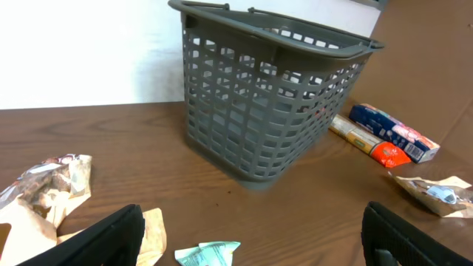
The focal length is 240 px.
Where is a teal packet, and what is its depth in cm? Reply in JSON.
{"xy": [212, 254], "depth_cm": 28.4}
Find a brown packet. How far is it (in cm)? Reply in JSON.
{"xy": [444, 195], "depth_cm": 47.9}
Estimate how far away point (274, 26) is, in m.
0.652
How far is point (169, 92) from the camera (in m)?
0.674
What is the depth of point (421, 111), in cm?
84.7
